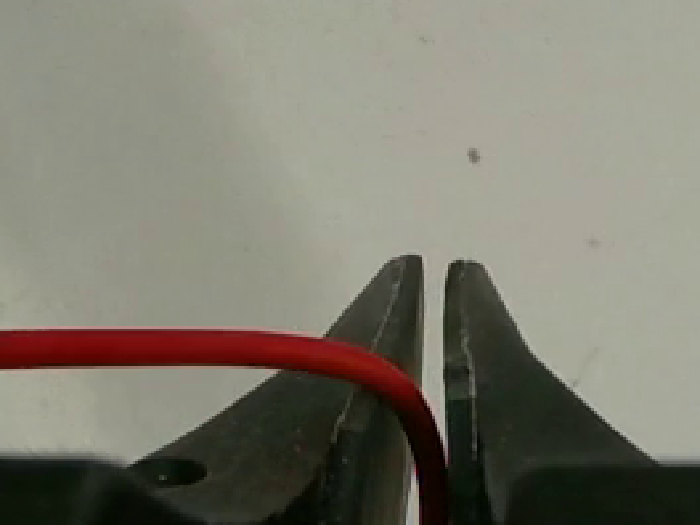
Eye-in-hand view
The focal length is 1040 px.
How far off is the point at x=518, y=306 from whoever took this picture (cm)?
45.6
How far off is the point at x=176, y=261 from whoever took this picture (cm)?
39.4
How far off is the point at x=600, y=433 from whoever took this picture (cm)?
8.7
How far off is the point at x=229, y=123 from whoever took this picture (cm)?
41.0
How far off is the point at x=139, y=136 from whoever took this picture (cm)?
39.4
